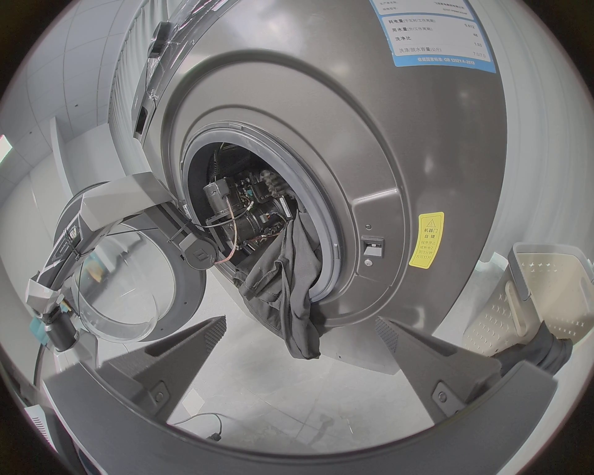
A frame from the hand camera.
Of the two, point (197,165) and point (402,225), the one nearest the camera is point (402,225).
Point (346,156) is at a depth of 111 mm.
Depth-wise, of point (179,291) and point (438,222), the nearer is point (438,222).
Measured in 3D, the distance from point (346,156) to point (197,165) is 241 mm.
